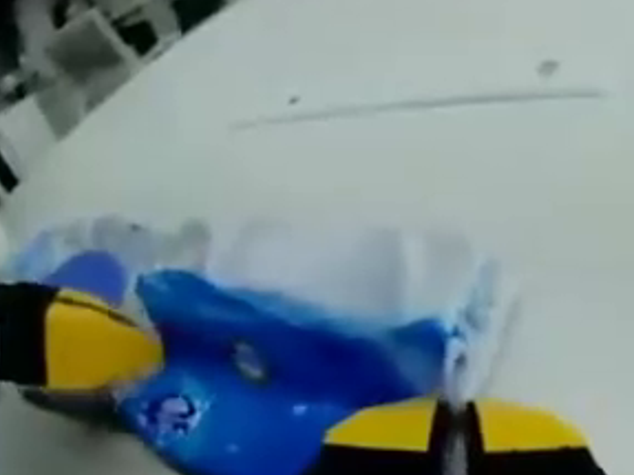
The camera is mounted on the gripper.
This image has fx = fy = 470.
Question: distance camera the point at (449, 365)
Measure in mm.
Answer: It's roughly 116 millimeters from the lens.

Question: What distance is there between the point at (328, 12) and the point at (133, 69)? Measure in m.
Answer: My estimate is 1.603 meters.

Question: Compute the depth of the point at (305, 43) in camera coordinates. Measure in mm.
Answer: It's roughly 491 millimeters from the lens.

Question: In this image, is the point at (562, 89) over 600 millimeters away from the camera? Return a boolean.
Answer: False

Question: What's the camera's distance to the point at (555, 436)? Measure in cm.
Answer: Around 8.0 centimeters.

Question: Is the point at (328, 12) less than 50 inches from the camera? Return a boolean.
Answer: True

